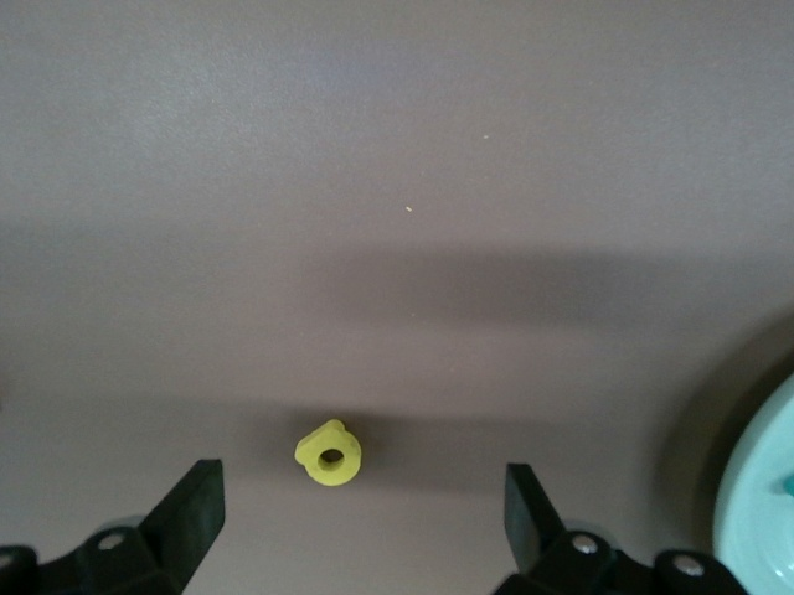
Operator: In the end effector's frame, where vertically is the blue plate at x=753, y=520 compared with the gripper's line of pointing? Tell me briefly.
Robot: Should be 43mm down.
Operator: Is the gripper going to be short of the blue plate at x=753, y=520 even after moving 90mm in the direction it points?
Robot: No
Operator: Checking alignment with the blue plate at x=753, y=520: does the arm go left or right? Tell me briefly.
Robot: The answer is right.
